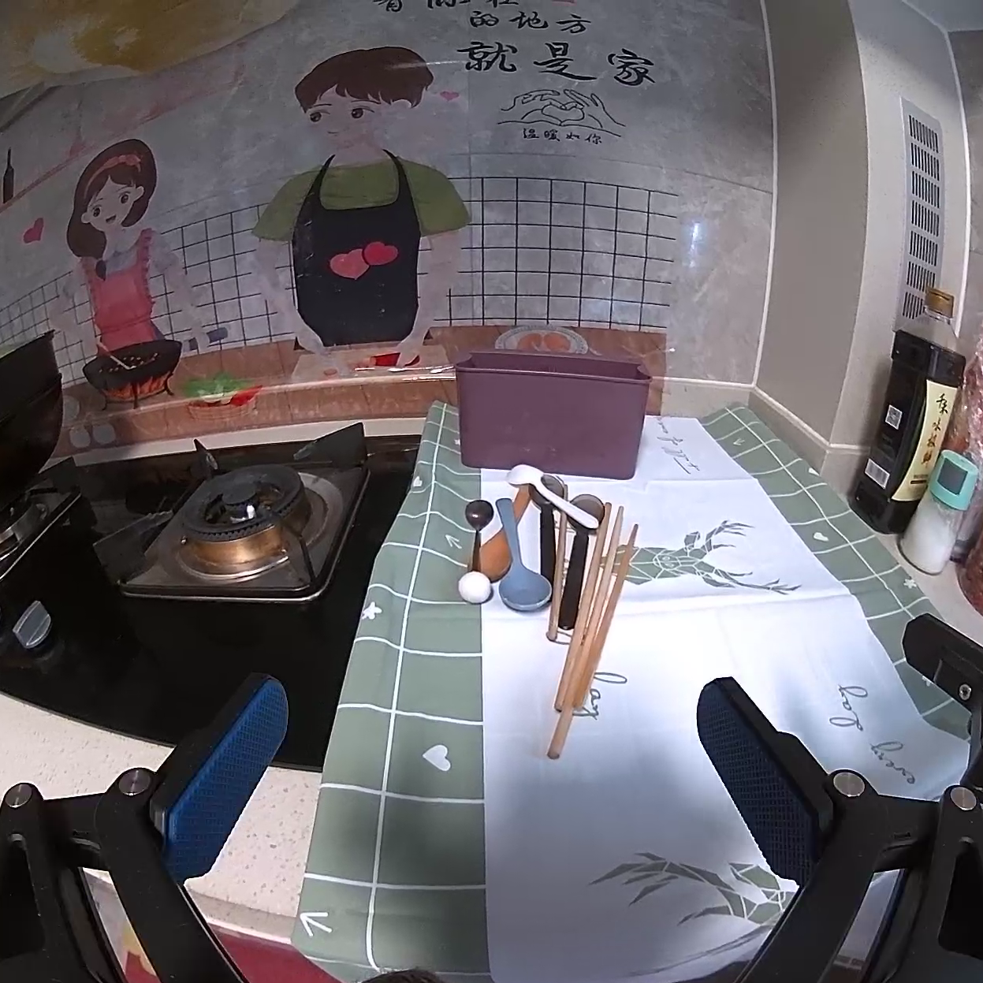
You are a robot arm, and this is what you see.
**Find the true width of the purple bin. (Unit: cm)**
18.1 centimetres

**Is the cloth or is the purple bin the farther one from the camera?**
the purple bin

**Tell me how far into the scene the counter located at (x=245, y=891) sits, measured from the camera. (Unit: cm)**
16.0 centimetres

